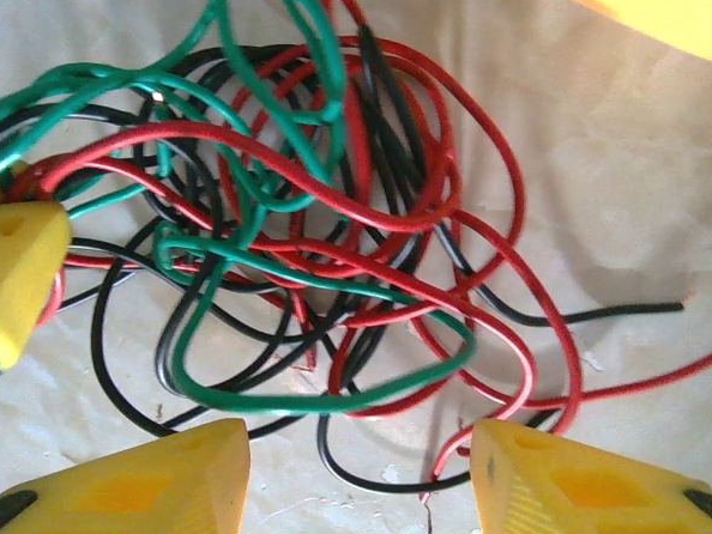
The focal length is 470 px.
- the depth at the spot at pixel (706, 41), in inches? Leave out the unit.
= 5.1
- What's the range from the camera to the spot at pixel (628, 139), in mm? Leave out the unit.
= 140
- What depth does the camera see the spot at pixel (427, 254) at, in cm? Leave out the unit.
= 15.3
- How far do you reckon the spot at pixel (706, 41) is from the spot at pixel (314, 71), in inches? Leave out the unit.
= 4.3
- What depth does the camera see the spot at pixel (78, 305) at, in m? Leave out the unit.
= 0.172
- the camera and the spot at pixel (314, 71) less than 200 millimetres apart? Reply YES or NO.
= YES
